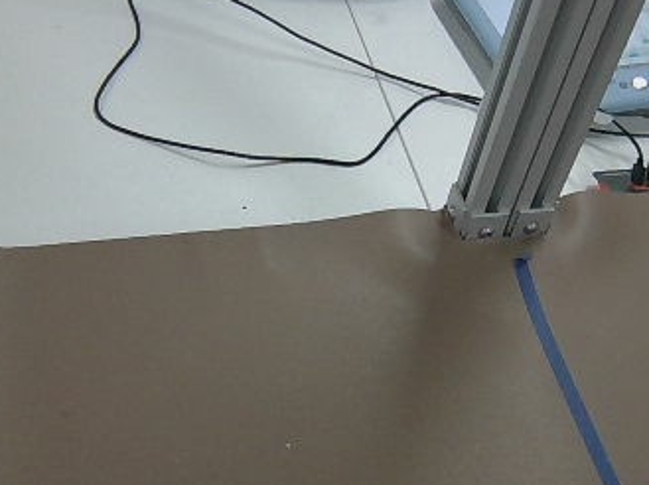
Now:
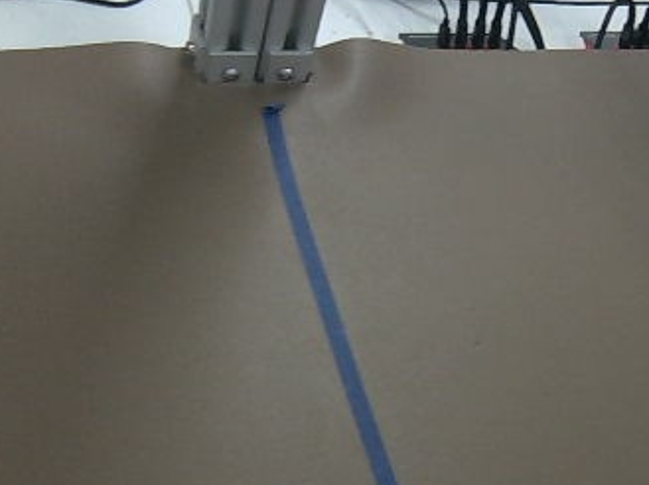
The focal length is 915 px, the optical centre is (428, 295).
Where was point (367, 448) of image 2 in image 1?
out of view
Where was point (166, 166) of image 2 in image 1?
[441, 317]
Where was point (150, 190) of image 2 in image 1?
[431, 339]
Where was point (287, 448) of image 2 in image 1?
out of view
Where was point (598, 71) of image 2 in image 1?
out of view
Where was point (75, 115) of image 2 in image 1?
[363, 276]
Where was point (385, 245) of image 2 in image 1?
[632, 379]
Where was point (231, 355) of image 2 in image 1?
out of view
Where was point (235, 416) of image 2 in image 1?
out of view
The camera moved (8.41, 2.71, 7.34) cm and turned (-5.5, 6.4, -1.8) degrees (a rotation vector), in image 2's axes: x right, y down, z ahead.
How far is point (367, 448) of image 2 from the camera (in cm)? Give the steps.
In image 1: out of view, so can't triangulate
Depth ≈ 43.4 cm
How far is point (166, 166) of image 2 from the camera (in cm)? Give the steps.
In image 1: (441, 317)
Lens distortion: small
With the camera's turn undone = (441, 317) rotated by (5.5, -6.4, 1.8) degrees = (339, 228)
Shift in x = 339 - 166 = 173 px
Pixels from centre = 339 - 428 = -89 px
Depth = (focal length · move right - pixels from centre · move ahead) / shift = (915 · 8.41 - (-89) · 7.34) / 173 = (7695.15 - (-653.26)) / 173 = 8348.41 / 173 = 48.3 cm
